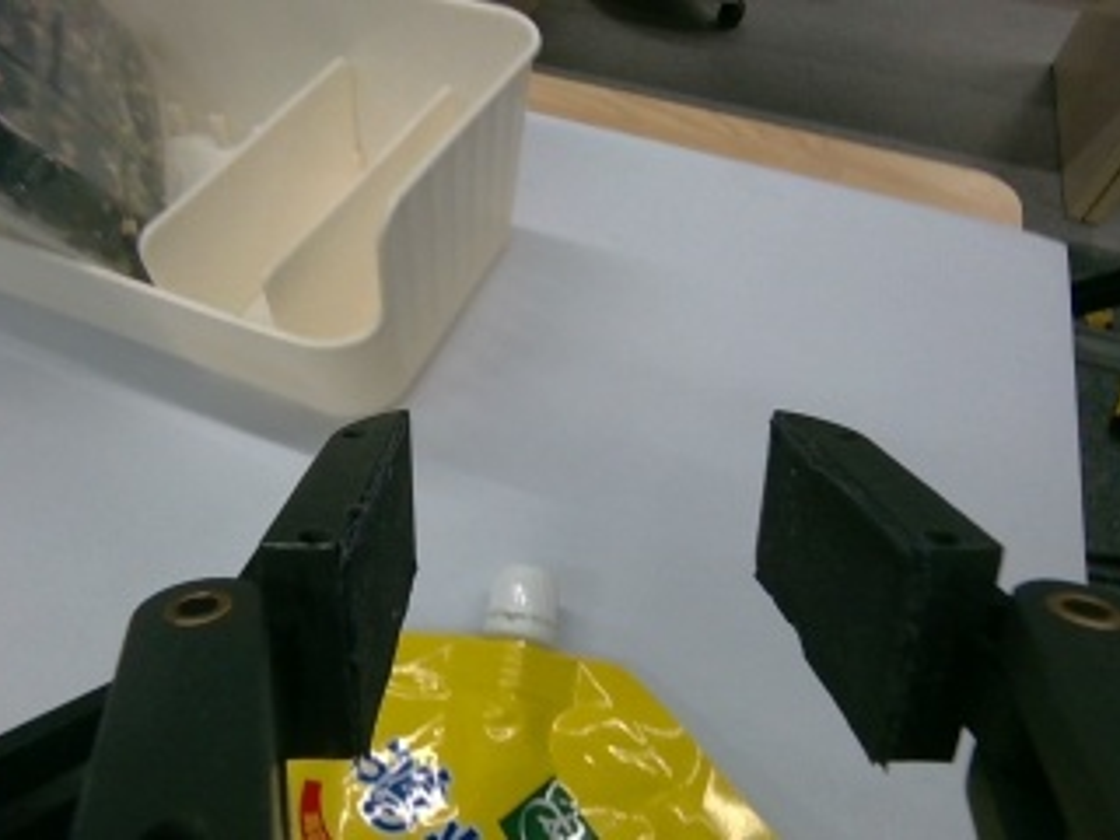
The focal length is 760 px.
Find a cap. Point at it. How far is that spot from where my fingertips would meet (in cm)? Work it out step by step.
Where the fingertips would meet: pixel (584, 463), depth ≈ 11.2 cm
Cap: pixel (519, 596), depth ≈ 21.2 cm
Ahead = object depth - fingertip depth = 21.2 - 11.2 = 10.0 cm
Right of the fingertips ≈ -1.0 cm
Down from the fingertips ≈ 4.3 cm
Total distance = √(ahead² + right² + down²) = √(10.0² + (-1.0)² + 4.3²) = 10.9 cm
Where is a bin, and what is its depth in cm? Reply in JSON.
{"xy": [432, 246], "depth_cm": 24.4}
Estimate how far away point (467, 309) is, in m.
0.309
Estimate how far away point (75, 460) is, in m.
0.264
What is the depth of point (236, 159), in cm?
26.8
